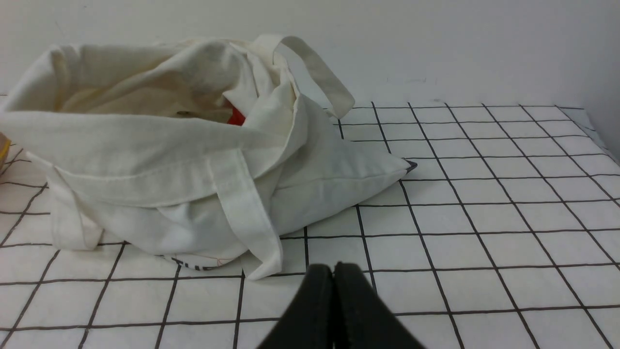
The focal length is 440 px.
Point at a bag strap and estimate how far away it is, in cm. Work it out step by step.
Position in the image: (235, 188)
Endpoints: (224, 151), (269, 275)
Size in pixels = sqrt((269 - 224)**2 + (275 - 151)**2) = 132 px
True size ~ 9.5 cm
Depth = focal length * true size / size in pixels = 440 * 9.5 / 132 = 31.7 cm
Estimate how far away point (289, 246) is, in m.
0.354
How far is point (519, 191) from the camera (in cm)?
41.7
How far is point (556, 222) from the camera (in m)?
0.382
